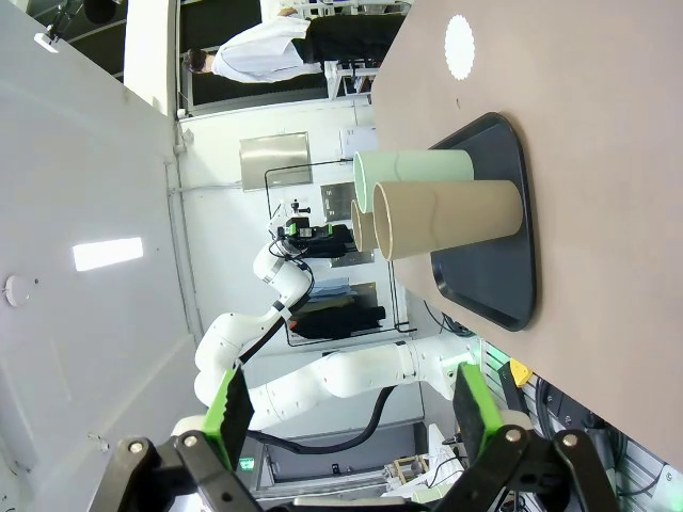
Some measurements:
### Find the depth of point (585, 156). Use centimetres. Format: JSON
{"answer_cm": 28.1}

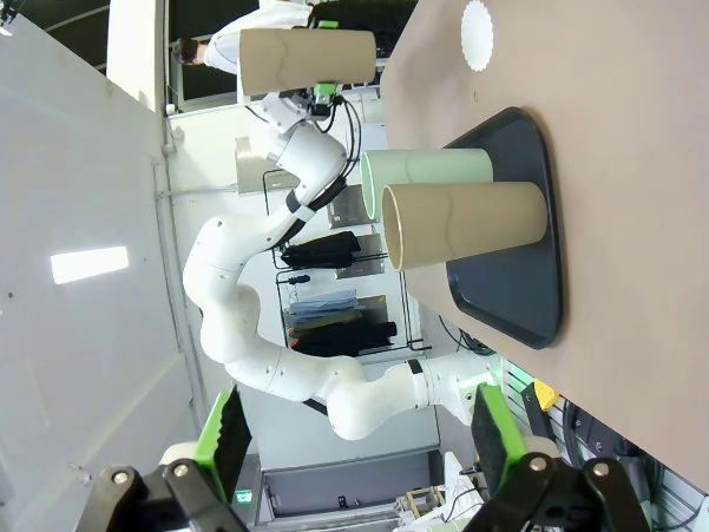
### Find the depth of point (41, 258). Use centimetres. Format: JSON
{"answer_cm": 206.6}

